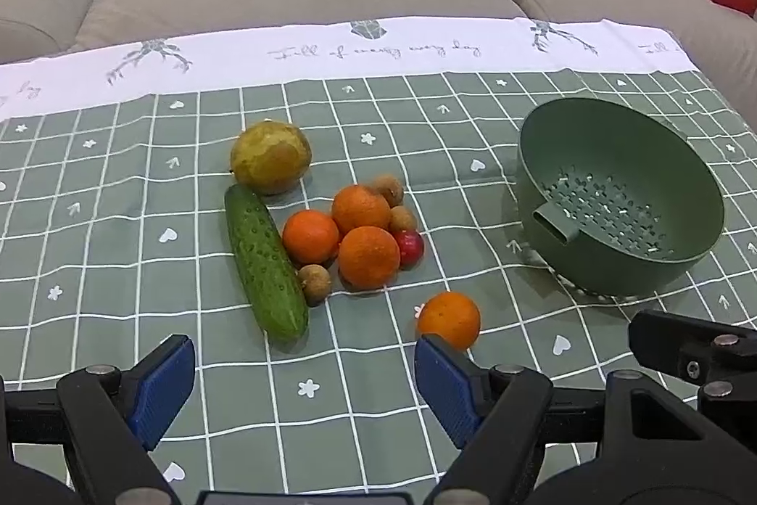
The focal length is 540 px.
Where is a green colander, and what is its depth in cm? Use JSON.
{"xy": [621, 204], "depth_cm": 46.0}
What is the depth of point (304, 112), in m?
0.56
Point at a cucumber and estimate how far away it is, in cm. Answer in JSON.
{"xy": [267, 273], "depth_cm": 37.4}
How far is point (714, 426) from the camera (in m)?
0.06
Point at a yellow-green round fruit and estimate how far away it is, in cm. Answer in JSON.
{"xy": [271, 155], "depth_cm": 44.0}
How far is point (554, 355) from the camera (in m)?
0.36
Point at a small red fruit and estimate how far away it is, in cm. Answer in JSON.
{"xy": [408, 240], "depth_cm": 40.8}
